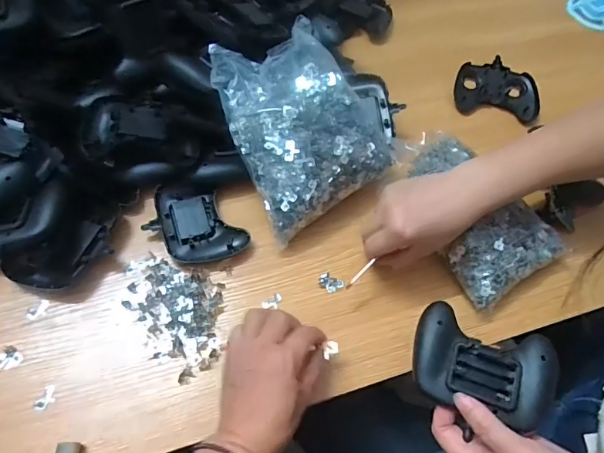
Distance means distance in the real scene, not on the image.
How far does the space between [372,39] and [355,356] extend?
0.503 metres

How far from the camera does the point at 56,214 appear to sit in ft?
1.549

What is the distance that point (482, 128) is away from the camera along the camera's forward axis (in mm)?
618

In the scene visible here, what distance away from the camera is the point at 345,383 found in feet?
1.477

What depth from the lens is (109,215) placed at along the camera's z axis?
1.681 ft

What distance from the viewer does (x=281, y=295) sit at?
48.9 cm

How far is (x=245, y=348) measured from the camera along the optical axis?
381mm

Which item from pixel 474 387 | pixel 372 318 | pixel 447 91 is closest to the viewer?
pixel 474 387

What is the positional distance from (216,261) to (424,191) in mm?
241

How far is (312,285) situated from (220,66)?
10.34 inches

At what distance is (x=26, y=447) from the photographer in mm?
415

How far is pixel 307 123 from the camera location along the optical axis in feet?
1.561

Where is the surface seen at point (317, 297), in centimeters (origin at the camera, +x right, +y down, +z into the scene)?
(1.7, 7.9, 48.9)

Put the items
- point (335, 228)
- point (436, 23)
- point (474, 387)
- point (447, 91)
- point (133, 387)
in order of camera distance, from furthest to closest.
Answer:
point (436, 23), point (447, 91), point (335, 228), point (133, 387), point (474, 387)

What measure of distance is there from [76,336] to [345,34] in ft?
1.901

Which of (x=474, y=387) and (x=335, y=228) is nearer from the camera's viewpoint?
(x=474, y=387)

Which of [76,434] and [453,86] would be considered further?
[453,86]

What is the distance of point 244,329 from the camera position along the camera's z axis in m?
0.392

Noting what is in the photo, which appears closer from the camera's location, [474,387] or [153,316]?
[474,387]

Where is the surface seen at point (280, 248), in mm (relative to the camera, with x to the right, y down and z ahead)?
(-25, 25, 514)

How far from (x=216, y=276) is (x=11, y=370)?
220 millimetres

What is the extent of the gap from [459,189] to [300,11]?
374 millimetres

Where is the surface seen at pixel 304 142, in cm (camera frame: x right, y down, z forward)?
(0.3, -9.0, 47.2)
